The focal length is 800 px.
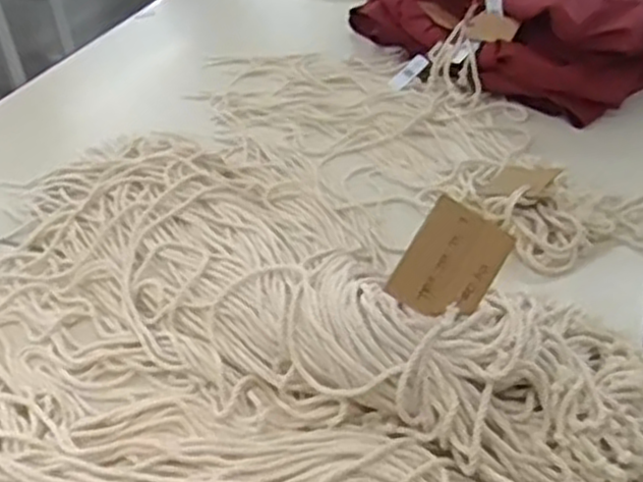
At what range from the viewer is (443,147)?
1.25 meters

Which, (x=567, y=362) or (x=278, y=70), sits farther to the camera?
(x=278, y=70)

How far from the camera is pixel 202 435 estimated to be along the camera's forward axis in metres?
0.82

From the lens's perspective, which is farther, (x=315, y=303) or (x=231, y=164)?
(x=231, y=164)

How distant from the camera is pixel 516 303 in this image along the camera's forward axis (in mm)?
803

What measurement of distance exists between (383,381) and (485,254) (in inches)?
6.24

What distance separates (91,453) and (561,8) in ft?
3.07

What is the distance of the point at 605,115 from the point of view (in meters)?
1.28

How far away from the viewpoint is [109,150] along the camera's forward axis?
3.910 feet

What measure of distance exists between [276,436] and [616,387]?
33.5 centimetres

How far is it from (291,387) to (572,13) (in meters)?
0.77

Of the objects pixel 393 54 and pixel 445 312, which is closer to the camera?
pixel 445 312

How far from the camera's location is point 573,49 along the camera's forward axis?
50.10 inches

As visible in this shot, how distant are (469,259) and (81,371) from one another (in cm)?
45.5

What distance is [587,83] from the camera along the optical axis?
4.197 ft

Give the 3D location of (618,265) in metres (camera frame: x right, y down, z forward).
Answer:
(0.380, 0.032, 1.004)

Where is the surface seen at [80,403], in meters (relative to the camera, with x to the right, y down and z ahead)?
(-0.258, 0.174, 0.887)

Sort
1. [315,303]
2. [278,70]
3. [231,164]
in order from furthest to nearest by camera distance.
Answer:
[278,70], [231,164], [315,303]

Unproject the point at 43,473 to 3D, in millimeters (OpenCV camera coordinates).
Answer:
(-264, 221, 791)

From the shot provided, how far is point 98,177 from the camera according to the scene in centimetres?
116.8

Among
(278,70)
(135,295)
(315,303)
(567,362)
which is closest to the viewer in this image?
(567,362)

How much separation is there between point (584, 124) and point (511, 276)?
43.4cm

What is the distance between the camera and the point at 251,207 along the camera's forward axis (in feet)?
3.69
